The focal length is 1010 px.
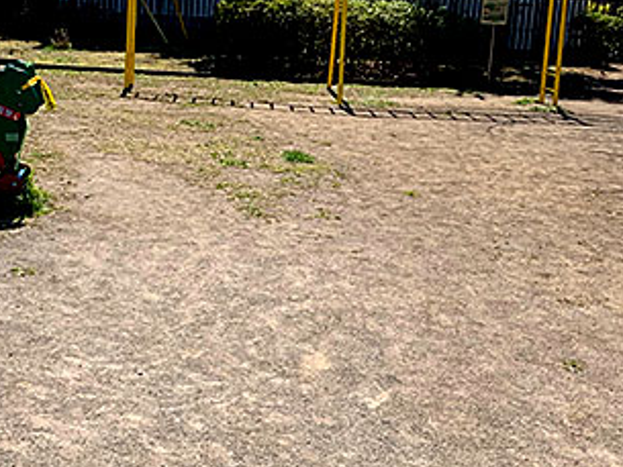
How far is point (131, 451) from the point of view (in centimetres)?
367

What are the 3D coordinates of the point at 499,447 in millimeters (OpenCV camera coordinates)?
(696, 805, 4050)

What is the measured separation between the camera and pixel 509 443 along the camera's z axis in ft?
13.4

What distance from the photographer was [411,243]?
7.04 meters

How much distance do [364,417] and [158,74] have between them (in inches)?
535

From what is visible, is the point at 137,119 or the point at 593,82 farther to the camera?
the point at 593,82

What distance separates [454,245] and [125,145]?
158 inches

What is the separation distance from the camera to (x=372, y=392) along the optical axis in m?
4.46

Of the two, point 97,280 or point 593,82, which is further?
point 593,82

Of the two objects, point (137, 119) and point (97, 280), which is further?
point (137, 119)

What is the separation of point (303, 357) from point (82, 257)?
184 centimetres

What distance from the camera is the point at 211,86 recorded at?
618 inches

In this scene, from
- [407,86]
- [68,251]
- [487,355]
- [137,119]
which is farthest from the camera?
[407,86]

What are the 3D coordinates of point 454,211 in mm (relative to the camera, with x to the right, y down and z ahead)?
(1098, -185, 8149)

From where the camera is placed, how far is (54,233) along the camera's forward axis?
6.44m

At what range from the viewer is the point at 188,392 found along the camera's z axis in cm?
425

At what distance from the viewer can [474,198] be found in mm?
8674

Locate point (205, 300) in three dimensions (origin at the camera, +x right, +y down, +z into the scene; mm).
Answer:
(-574, 363, 5454)

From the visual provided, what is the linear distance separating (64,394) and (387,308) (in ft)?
6.86

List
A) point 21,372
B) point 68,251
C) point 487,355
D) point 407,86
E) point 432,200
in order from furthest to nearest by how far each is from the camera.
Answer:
point 407,86 → point 432,200 → point 68,251 → point 487,355 → point 21,372

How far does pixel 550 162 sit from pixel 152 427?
7.70 metres

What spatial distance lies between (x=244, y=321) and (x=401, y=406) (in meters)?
1.15

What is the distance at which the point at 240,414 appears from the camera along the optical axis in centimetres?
409
